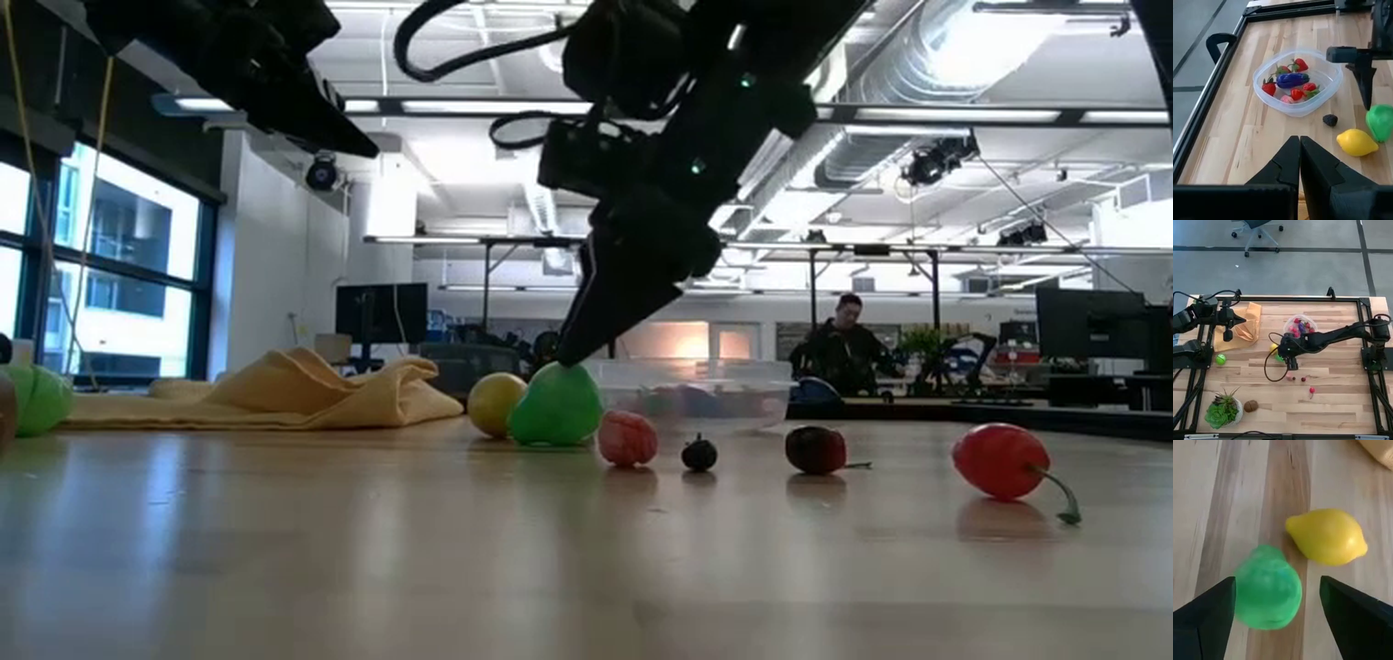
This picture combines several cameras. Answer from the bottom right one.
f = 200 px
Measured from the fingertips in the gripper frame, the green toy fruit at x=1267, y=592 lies 0.7 cm left, 0.8 cm down and 0.6 cm forward.
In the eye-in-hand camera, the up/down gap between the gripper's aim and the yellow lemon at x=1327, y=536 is 1.6 cm up.
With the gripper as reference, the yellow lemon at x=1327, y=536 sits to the right.
